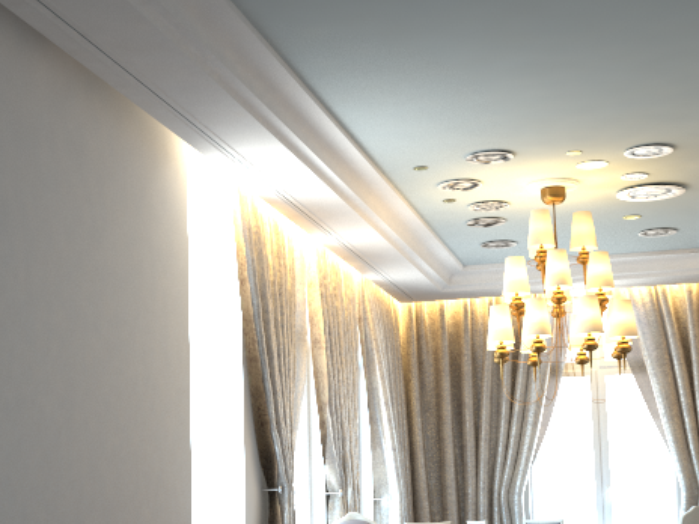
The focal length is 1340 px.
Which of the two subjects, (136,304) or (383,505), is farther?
(383,505)

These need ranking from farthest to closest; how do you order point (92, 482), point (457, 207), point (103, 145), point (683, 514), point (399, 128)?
point (683, 514)
point (457, 207)
point (399, 128)
point (103, 145)
point (92, 482)

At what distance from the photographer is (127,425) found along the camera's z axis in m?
9.28

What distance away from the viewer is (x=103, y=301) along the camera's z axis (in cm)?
904

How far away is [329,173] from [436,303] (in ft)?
22.6

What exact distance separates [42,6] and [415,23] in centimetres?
248

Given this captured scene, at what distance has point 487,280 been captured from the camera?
17.3 m

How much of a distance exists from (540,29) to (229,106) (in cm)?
218

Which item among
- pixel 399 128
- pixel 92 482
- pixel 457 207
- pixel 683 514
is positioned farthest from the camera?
pixel 683 514

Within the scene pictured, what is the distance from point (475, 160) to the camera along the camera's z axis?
39.7ft

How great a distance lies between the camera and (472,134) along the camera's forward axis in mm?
11351

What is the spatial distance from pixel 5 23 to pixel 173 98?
5.13 feet

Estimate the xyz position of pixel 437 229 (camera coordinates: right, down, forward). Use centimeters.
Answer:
(97, -35, 1496)

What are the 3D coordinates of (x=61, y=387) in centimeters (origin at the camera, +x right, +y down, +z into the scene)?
(-182, 79, 829)

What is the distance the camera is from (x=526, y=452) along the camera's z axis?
1738 cm

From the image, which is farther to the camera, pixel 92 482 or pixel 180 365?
pixel 180 365

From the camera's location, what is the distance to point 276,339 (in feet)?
41.1

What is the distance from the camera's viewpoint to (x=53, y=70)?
8580 mm

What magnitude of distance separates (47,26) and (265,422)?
204 inches

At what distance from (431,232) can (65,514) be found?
24.6ft

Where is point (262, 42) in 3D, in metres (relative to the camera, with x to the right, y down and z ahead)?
(-0.58, -1.44, 8.90)

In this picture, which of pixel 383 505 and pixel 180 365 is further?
pixel 383 505

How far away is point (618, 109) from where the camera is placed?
10.8 m
